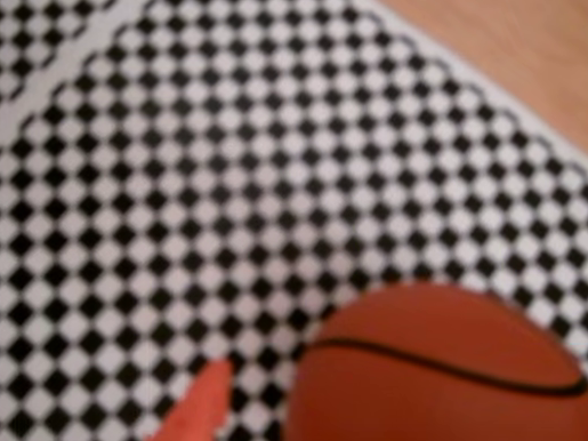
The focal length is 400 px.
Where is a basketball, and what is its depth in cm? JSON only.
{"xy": [451, 377], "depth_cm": 6.0}
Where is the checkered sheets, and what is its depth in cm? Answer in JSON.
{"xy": [144, 157], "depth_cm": 12.2}
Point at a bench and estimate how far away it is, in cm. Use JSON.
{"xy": [508, 7], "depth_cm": 13.9}
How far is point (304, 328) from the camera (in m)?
0.115
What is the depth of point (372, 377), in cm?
6.4
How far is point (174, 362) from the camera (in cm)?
11.1
